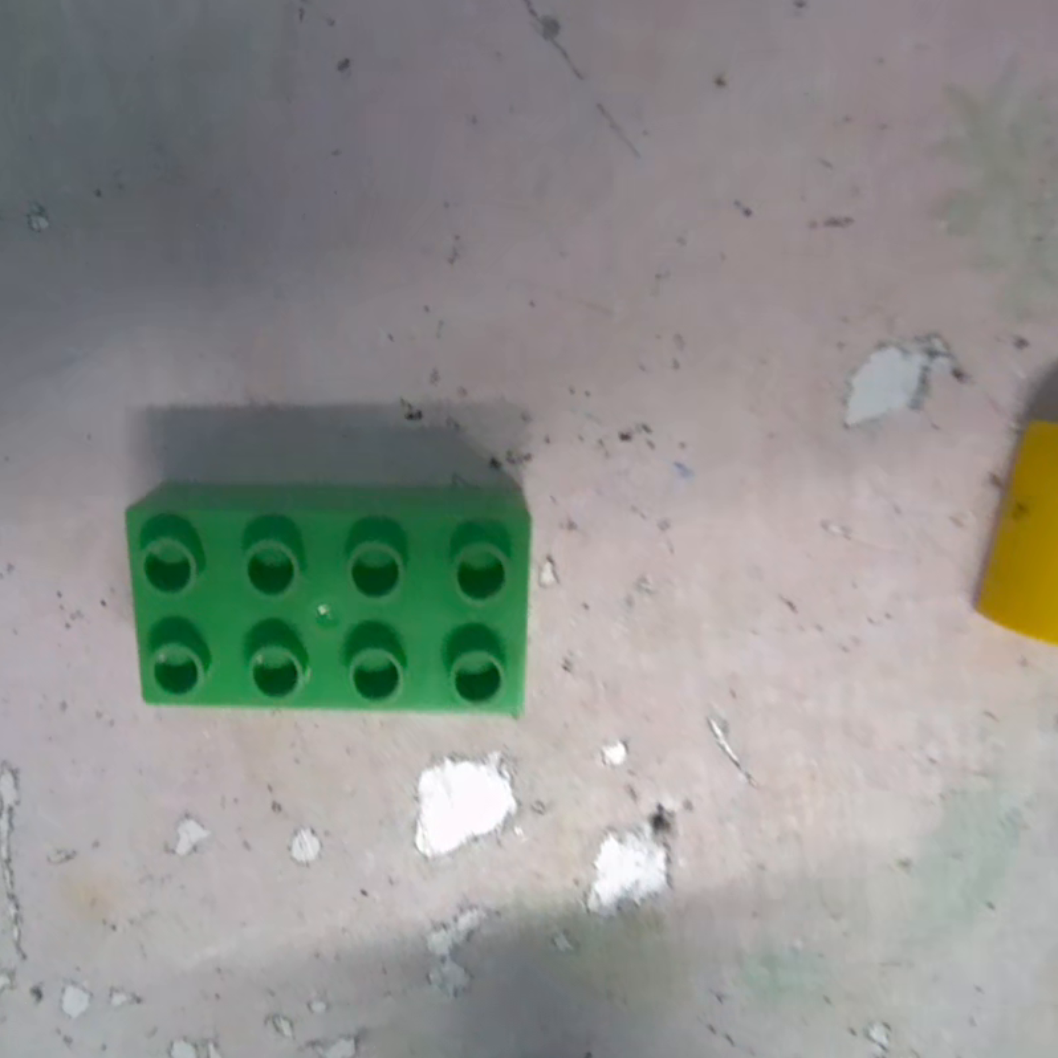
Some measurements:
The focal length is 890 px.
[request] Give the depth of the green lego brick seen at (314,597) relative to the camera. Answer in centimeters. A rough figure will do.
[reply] About 14 cm from the camera.
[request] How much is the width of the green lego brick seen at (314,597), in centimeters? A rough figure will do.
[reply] Roughly 3 cm.
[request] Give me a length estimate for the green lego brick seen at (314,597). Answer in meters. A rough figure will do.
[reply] That's around 0.06 m.
